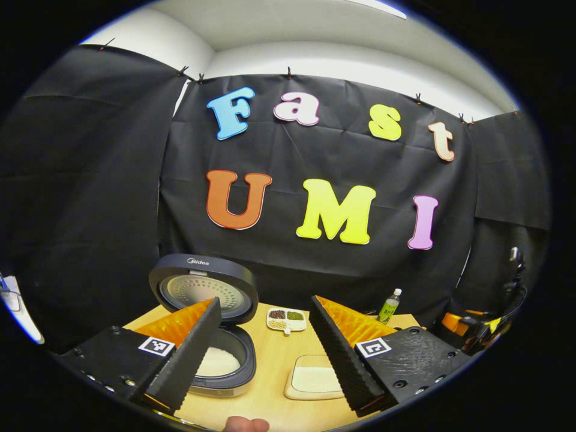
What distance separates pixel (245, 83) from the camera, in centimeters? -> Somewhere near 77.7 cm.
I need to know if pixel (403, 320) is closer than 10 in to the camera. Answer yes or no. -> no
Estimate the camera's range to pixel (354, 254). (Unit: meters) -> Looks like 0.814 m.
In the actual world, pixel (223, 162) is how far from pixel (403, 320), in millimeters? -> About 1160 mm apart.
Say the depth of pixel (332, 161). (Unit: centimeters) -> The camera is 80.0 cm from pixel (332, 161).
